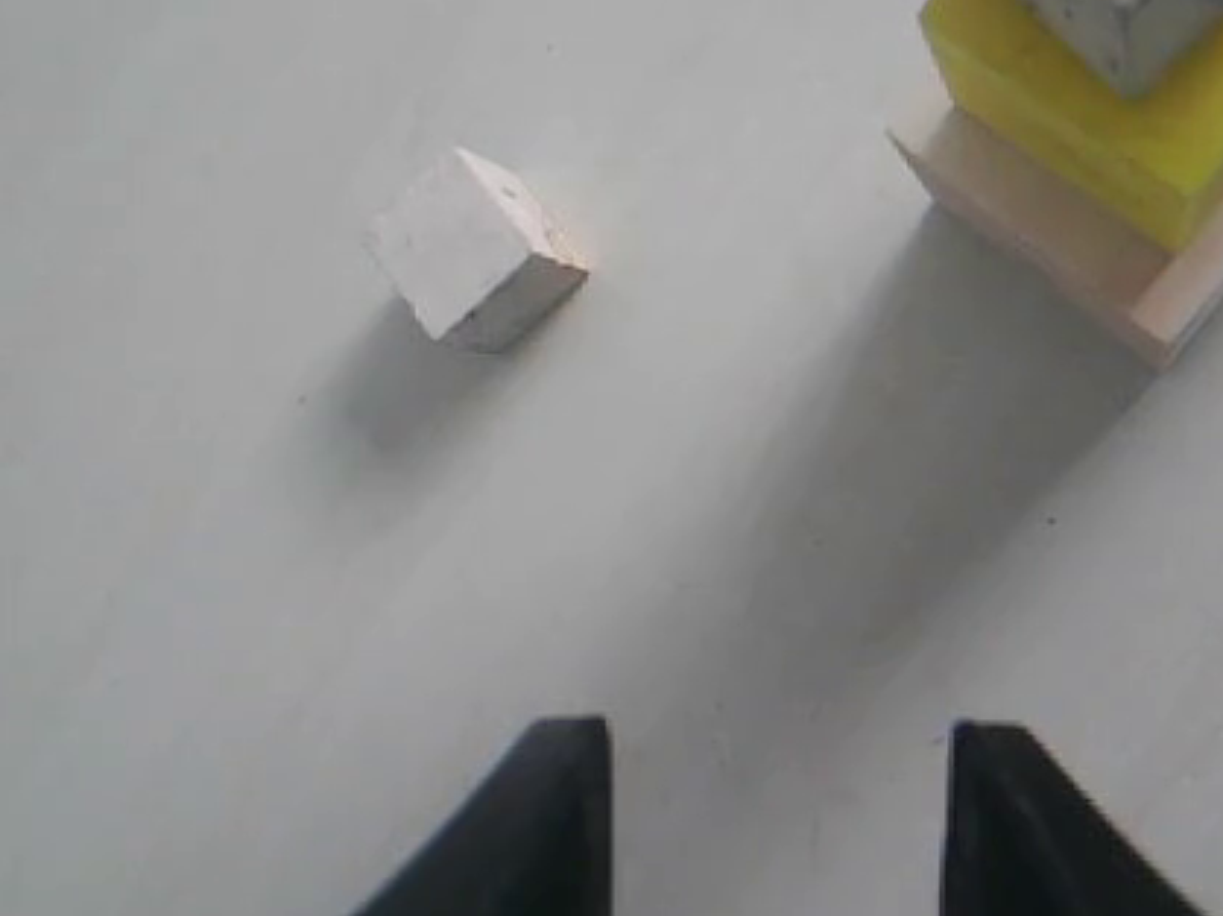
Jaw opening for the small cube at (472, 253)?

48 mm

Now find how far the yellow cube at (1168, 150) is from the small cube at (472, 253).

207 mm

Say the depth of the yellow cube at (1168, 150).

251 mm

